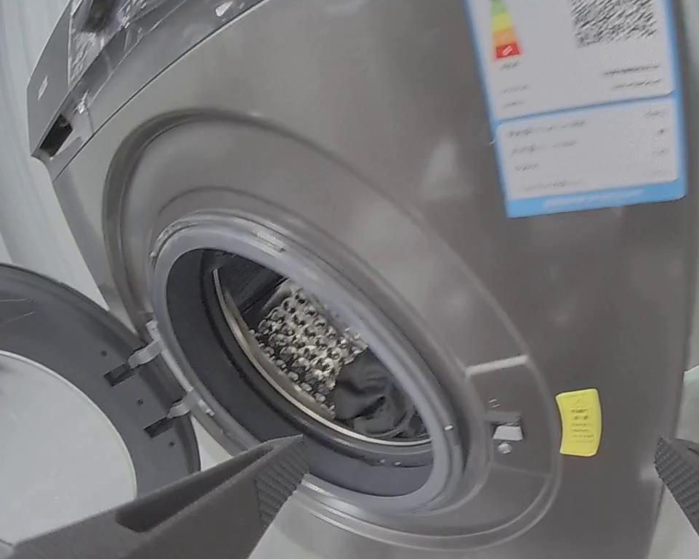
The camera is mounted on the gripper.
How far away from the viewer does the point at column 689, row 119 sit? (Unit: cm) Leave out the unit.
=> 8.2
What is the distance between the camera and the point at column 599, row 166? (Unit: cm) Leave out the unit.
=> 10.6
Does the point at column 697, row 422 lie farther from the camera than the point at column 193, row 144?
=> Yes.
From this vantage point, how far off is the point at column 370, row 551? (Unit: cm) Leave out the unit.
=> 46.5
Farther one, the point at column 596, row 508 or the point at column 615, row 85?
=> point at column 596, row 508
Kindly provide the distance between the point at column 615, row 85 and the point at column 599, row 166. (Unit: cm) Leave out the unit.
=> 2.9
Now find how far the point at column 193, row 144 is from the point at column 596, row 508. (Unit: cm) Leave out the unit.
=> 35.8
